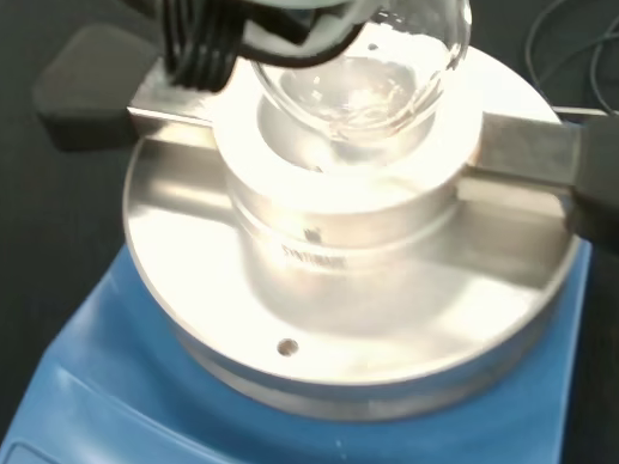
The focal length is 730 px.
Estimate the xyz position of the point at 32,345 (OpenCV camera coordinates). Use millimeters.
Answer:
(-113, 46, 306)

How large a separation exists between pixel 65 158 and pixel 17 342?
3.98 inches

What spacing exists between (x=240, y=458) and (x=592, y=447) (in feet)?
0.439

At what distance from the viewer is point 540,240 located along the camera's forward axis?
0.214 meters

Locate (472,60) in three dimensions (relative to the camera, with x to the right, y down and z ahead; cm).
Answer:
(5.8, -6.1, 25.7)

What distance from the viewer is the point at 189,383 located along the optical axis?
0.230 meters

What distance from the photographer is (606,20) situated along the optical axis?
40.4cm

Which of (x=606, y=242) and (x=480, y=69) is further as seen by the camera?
(x=480, y=69)

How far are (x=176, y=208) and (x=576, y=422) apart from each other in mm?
166

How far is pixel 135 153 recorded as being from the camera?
24.6cm

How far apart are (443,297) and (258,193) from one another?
60 mm

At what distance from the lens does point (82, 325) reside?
9.67 inches

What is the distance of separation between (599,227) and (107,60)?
0.522 ft

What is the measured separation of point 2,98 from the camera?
15.51 inches

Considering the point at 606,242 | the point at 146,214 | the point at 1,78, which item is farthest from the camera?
the point at 1,78

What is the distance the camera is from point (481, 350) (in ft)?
0.643

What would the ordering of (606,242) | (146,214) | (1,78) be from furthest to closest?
(1,78) → (146,214) → (606,242)

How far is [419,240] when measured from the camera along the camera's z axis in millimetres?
208

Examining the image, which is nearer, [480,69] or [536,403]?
[536,403]

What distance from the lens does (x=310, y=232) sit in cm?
20.3

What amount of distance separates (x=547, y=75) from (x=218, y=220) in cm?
23.0

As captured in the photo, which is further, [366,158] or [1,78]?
[1,78]

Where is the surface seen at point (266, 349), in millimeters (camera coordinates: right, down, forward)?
(-12, 32, 201)
